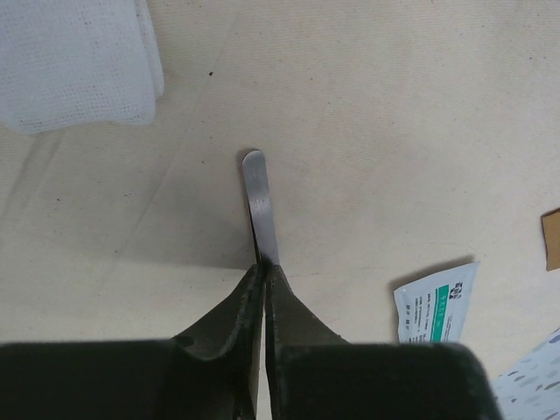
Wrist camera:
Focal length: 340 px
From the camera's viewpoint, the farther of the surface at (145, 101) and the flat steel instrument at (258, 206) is the flat steel instrument at (258, 206).
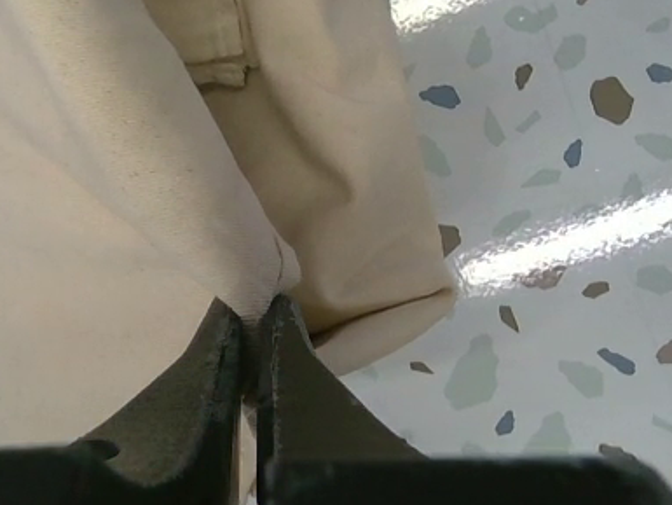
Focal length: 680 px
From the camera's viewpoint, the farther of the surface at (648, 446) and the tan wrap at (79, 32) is the surface at (648, 446).
